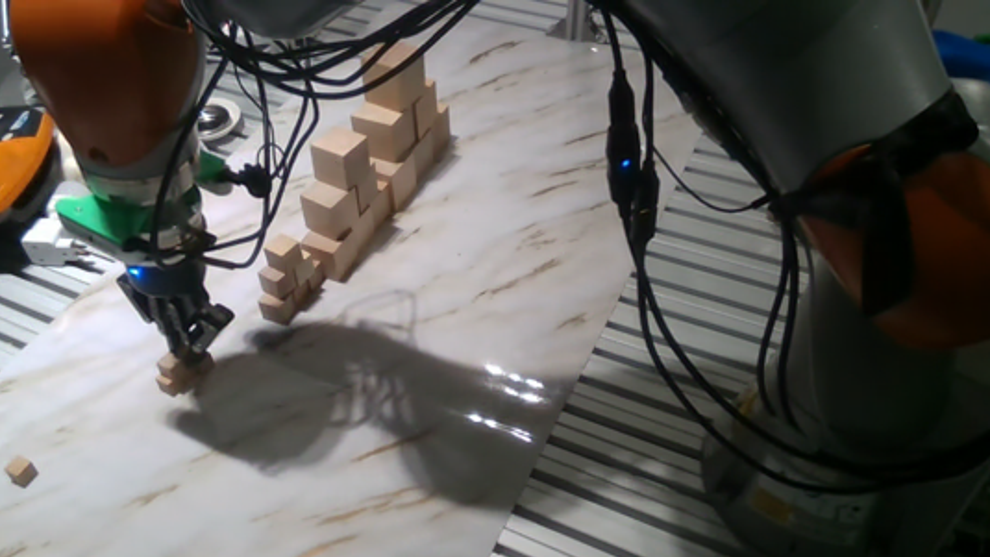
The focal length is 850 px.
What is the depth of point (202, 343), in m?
0.885
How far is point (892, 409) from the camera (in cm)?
64.8
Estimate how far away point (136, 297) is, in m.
0.897
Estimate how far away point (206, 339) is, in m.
0.876
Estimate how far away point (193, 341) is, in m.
0.898
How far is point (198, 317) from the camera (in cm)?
89.3
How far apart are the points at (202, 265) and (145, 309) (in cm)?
11.0
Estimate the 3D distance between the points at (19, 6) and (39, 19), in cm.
1.9
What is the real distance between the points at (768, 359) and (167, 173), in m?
0.527
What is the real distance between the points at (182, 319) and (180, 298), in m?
0.028
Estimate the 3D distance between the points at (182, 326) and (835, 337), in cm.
61.3
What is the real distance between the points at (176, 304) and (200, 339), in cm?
4.7
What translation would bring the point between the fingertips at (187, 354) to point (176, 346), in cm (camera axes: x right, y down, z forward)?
-1.2, -0.8, 0.0
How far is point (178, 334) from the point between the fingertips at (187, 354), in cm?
2.5
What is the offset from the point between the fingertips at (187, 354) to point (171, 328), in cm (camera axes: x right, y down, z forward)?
-1.1, -2.9, -2.4
